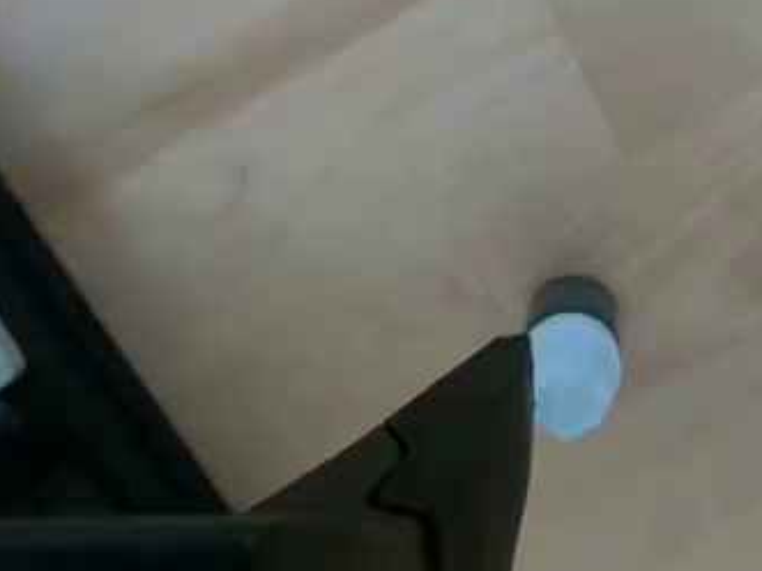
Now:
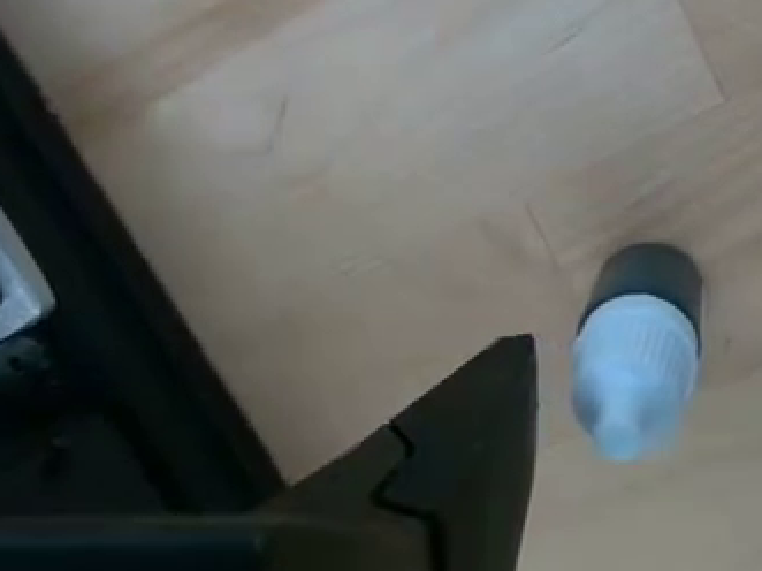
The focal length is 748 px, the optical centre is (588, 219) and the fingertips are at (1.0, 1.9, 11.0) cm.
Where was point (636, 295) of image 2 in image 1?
[567, 314]
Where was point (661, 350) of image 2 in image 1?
[590, 358]
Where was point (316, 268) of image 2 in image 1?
[272, 316]
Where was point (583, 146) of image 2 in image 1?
[510, 197]
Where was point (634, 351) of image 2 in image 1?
[566, 360]
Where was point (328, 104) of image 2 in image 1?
[284, 173]
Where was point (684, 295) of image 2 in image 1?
[606, 313]
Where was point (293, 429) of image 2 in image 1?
[243, 468]
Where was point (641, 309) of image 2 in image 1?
[572, 324]
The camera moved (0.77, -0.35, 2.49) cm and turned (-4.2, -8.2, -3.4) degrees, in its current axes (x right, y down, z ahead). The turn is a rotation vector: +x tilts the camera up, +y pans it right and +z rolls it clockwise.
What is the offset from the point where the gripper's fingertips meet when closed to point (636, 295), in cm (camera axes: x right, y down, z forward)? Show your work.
In image 1: (567, 314)
Lens distortion: small
With the camera's turn undone = (567, 314) rotated by (4.2, 8.2, 3.4) degrees = (670, 261)
Disparity in x = 670 − 636 = 34 px
Pixels from centre = 670 − 588 = 82 px
Depth = (focal length × move right − pixels from centre × move ahead) / disparity = (748 × 0.77 − 82 × 2.49) / 34 = (575.96 − 204.18) / 34 = 371.78 / 34 = 10.9 cm
Right of the camera = (x − centre x) × depth / focal length = (636 − 588) × 10.9 / 748 = 0.7 cm
Down from the camera = (y − centre y) × depth / focal length = (295 − 219) × 10.9 / 748 = 1.1 cm
Offset = (right, down, depth) − fingertips = (0.7, 1.1, 10.9) − (1.0, 1.9, 11.0) = (-0.3, -0.8, -0.1) cm
Between the fingers? yes
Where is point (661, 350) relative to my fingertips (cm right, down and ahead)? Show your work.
In image 1: (590, 358)
Lens distortion: small
With the camera's turn undone = (590, 358) rotated by (4.2, 8.2, 3.4) degrees = (691, 306)
Disparity in y = 306 − 350 = -44 px
Pixels from centre = 306 − 219 = 87 px
Depth = (focal length × move down − pixels from centre × move ahead) / disparity = (748 × (-0.35) − 87 × 2.49) / (-44) = (-261.8 − 216.63) / (-44) = -478.43 / (-44) = 10.9 cm
Right of the camera = (x − centre x) × depth / focal length = (661 − 588) × 10.9 / 748 = 1.1 cm
Down from the camera = (y − centre y) × depth / focal length = (350 − 219) × 10.9 / 748 = 1.9 cm
Offset = (right, down, depth) − fingertips = (1.1, 1.9, 10.9) − (1.0, 1.9, 11.0) = (0.1, 0.0, -0.1) cm
Between the fingers? yes
